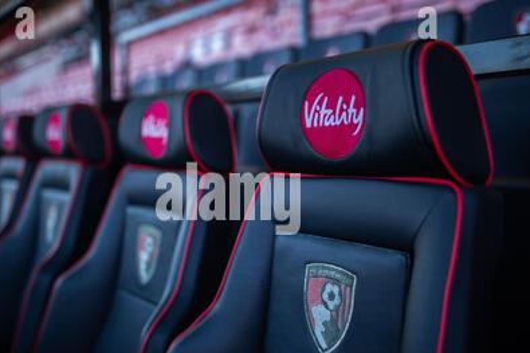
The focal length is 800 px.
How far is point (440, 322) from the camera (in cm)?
83.6
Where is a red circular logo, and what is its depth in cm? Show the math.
Pixel: (334, 114)
Endpoints: (330, 159), (338, 69)
Apparent size = √((338 − 330)² + (159 − 69)²) = 90 px
Real size ≈ 10.6 cm
Distance from the camera = focal length × real size ÷ apparent size = 800 × 10.6 ÷ 90 = 94.2 cm
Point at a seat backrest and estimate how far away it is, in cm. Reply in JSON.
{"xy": [357, 240], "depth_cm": 96.7}
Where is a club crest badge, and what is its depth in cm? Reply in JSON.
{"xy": [328, 304], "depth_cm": 99.0}
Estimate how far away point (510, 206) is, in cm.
106.8
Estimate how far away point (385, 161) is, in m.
0.891
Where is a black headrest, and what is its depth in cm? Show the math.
Pixel: (379, 114)
Endpoints: (260, 114), (483, 117)
Apparent size = √((483 − 260)² + (117 − 114)²) = 223 px
Real size ≈ 24.6 cm
Distance from the camera = focal length × real size ÷ apparent size = 800 × 24.6 ÷ 223 = 88.3 cm
